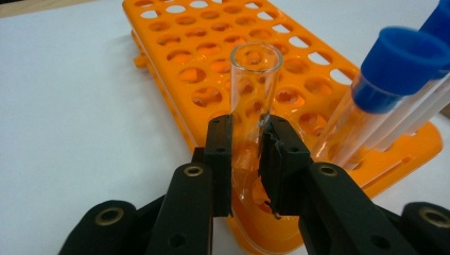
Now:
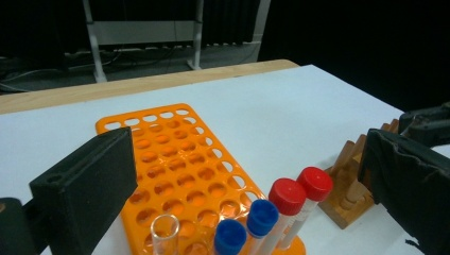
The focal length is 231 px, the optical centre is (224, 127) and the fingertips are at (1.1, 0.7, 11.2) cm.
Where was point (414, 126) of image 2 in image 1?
out of view
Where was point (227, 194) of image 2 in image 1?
[312, 71]
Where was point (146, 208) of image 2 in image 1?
[207, 87]
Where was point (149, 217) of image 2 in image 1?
[212, 98]
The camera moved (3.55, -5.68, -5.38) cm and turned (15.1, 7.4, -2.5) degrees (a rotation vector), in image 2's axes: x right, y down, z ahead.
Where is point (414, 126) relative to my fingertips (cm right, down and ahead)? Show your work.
In image 1: out of view, so can't triangulate
Estimated depth ≈ 21.1 cm
Right of the camera ≈ 17.6 cm
Down from the camera ≈ -0.1 cm
Offset = (right, down, depth) − fingertips = (17.6, -0.1, 21.1) − (1.1, 0.7, 11.2) = (16.5, -0.8, 9.9) cm
Between the fingers? no
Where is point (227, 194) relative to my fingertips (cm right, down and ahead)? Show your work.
In image 1: (312, 71)
Lens distortion: small
Without the rotation = (312, 71) rotated by (-15.1, -7.4, 2.5) degrees = (278, 137)
Parallax in y = 137 − 194 = -57 px
Pixels from centre = 137 − 127 = 10 px
Depth = (focal length × move down − pixels from centre × move ahead) / parallax = (231 × (-5.68) − 10 × (-5.38)) / (-57) = (-1312.08 − (-53.8)) / (-57) = -1258.28 / (-57) = 22.1 cm
Right of the camera = (x − centre x) × depth / focal length = (227 − 224) × 22.1 / 231 = 0.3 cm
Down from the camera = (y − centre y) × depth / focal length = (194 − 127) × 22.1 / 231 = 6.4 cm
Offset = (right, down, depth) − fingertips = (0.3, 6.4, 22.1) − (1.1, 0.7, 11.2) = (-0.8, 5.7, 10.9) cm
Between the fingers? no
